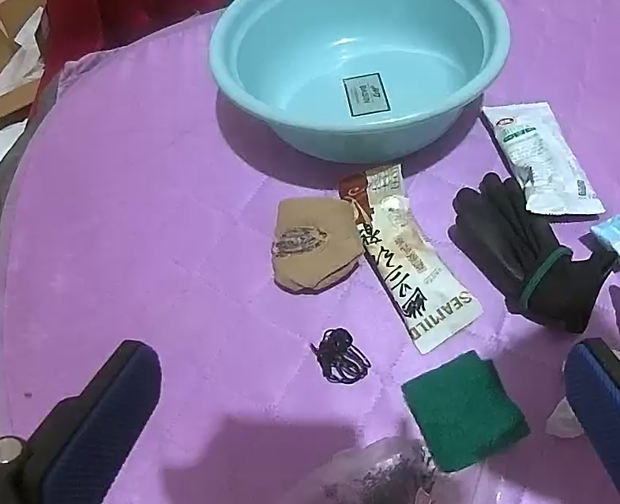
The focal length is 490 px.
distance camera to the spot at pixel (321, 43):
49.7cm
distance camera to the spot at pixel (535, 276):
31.3cm
farther from lens, the spot at pixel (480, 84) or the spot at pixel (197, 36):
the spot at pixel (197, 36)
closer to viewer the spot at pixel (573, 45) vs the spot at pixel (556, 501):
the spot at pixel (556, 501)
estimated 3D distance, the spot at pixel (556, 501) to the spot at pixel (573, 45):
47.1cm
